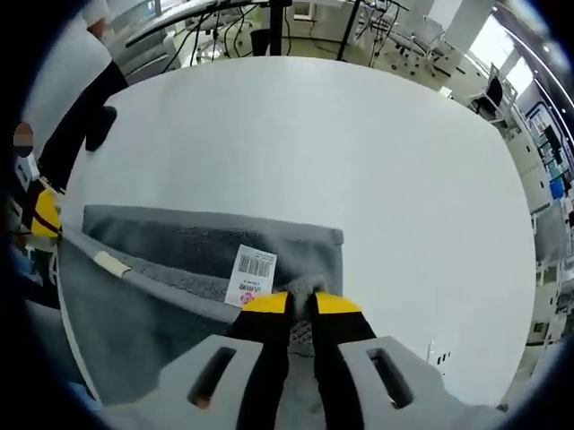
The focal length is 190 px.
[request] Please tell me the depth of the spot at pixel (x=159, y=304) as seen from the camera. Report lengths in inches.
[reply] 4.7 in
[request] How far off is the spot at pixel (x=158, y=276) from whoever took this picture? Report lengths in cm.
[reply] 12.2 cm
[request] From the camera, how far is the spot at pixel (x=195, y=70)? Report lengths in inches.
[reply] 9.0 in
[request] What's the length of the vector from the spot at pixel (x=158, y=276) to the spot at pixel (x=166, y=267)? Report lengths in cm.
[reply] 1.2 cm
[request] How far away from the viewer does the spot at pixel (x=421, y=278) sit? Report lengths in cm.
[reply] 15.5 cm
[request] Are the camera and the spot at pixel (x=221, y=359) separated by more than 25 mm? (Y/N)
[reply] Y
